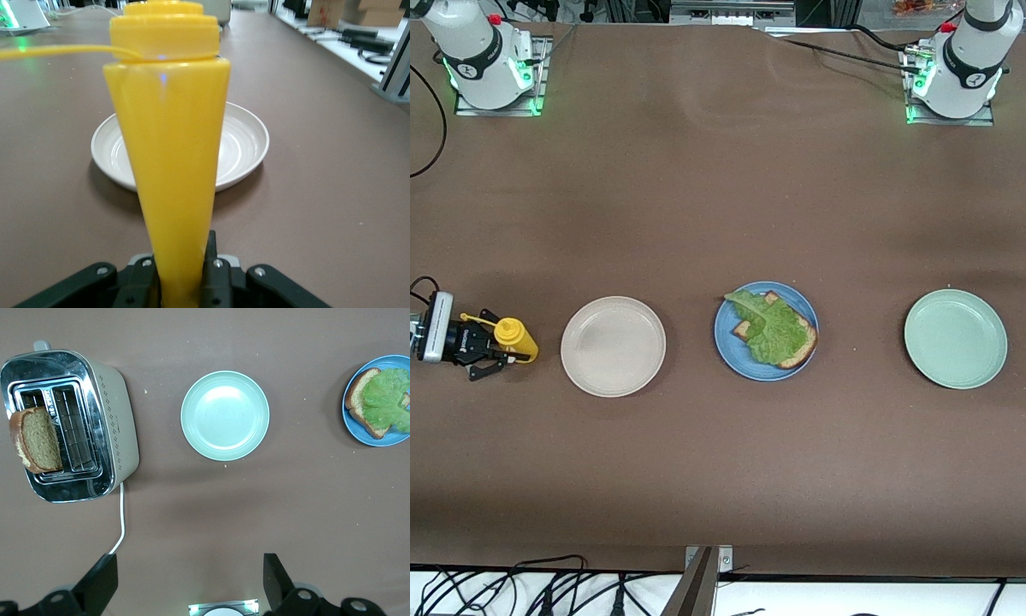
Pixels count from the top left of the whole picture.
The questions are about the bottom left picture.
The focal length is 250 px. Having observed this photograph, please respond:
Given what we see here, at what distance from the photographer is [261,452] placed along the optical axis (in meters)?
0.597

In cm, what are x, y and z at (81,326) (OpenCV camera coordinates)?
(-27.5, -30.1, 53.5)

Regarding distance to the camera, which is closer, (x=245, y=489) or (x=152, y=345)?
(x=152, y=345)

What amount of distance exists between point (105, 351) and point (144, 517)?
40.0cm

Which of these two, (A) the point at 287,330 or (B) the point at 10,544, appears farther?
(B) the point at 10,544

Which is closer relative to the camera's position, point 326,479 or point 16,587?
point 326,479

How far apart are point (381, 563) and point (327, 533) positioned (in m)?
0.179

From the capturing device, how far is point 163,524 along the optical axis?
0.638m

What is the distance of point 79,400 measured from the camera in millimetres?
392

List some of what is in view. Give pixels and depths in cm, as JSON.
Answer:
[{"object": "plate", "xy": [378, 441], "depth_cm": 57.5}, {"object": "lettuce", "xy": [392, 398], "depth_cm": 52.0}]

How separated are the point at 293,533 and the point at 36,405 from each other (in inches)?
24.67

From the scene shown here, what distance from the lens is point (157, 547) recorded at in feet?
2.141

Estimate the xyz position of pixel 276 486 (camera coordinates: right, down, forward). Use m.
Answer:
(0.174, 0.055, 0.616)

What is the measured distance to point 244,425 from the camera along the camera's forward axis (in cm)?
57.6

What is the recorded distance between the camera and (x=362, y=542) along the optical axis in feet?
2.130

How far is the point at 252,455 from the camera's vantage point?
0.599 meters

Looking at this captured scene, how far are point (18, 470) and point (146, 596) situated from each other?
0.468m

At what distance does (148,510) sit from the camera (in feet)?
2.065
